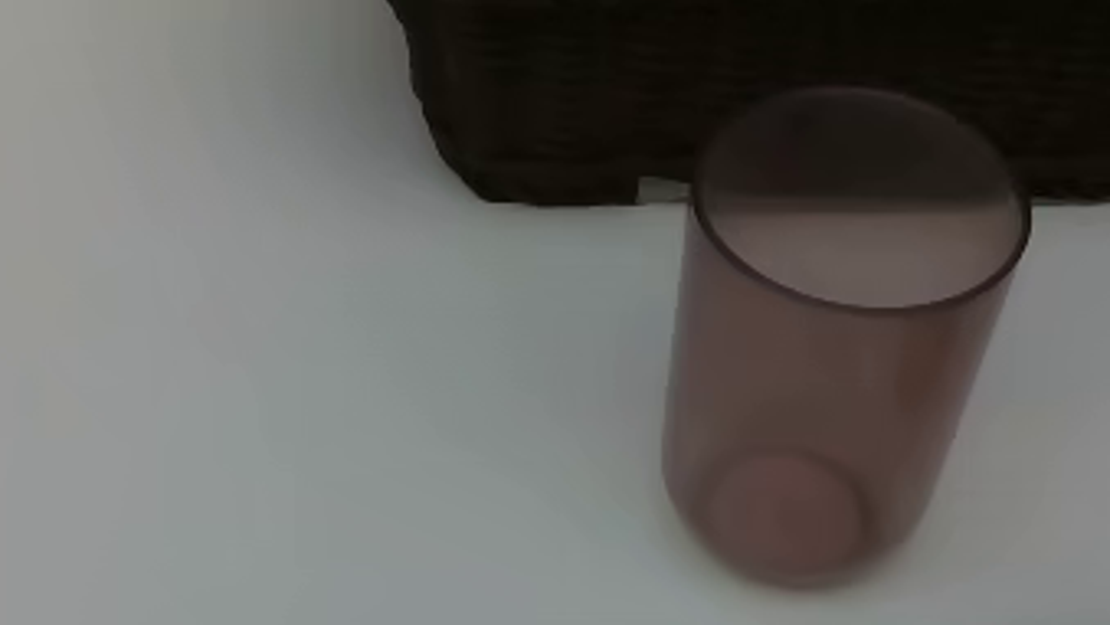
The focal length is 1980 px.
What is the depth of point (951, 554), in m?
0.471
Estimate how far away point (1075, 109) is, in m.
0.501
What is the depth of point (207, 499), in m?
0.467
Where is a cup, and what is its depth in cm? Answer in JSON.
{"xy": [843, 335], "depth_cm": 38.2}
